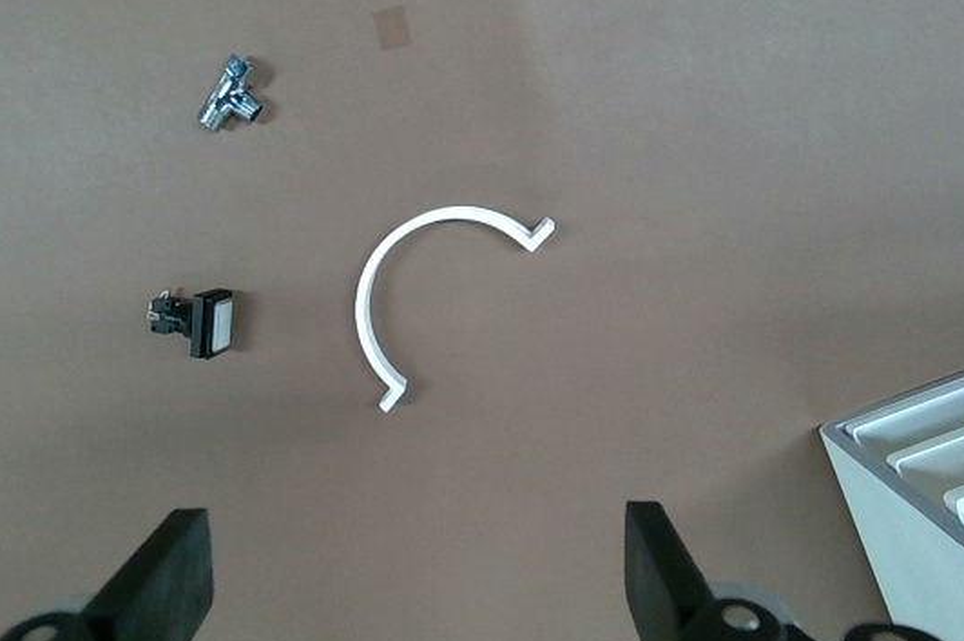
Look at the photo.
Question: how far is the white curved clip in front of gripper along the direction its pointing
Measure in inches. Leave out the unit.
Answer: 15.3

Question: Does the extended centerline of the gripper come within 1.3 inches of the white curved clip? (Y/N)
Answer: N

